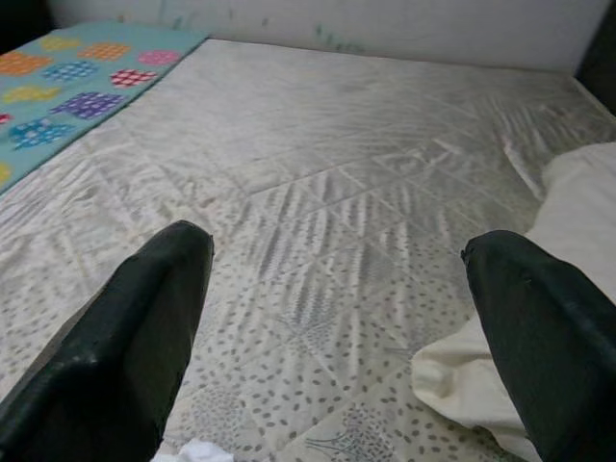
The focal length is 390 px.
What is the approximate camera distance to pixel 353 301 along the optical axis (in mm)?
558

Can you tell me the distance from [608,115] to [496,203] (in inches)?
24.94

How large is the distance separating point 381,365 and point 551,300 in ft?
1.467

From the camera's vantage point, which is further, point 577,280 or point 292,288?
point 292,288

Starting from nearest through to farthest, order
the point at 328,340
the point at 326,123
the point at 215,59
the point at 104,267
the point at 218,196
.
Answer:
the point at 328,340 < the point at 104,267 < the point at 218,196 < the point at 326,123 < the point at 215,59

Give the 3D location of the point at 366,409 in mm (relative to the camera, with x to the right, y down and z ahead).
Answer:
(68, 206, 444)

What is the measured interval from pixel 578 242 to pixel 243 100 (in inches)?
33.35

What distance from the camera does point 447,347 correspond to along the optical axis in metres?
0.436

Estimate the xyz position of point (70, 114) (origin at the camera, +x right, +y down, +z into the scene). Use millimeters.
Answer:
(-568, -276, 943)

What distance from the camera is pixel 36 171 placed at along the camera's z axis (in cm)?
76.8

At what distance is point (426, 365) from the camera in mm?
443

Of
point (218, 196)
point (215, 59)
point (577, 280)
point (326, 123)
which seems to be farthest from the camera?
point (215, 59)

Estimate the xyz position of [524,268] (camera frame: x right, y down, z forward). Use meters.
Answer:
(0.044, 0.008, 0.079)

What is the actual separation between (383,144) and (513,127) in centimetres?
38.1

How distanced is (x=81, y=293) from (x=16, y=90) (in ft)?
2.557

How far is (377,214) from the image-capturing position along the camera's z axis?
0.711 m

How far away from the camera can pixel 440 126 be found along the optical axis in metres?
0.996

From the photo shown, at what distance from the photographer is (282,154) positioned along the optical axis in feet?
2.795

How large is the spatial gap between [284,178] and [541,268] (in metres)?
0.719

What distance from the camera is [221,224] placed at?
2.203ft

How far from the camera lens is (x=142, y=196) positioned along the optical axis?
72.3 cm

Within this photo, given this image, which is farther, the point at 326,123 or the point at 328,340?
the point at 326,123

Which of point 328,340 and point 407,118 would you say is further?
point 407,118
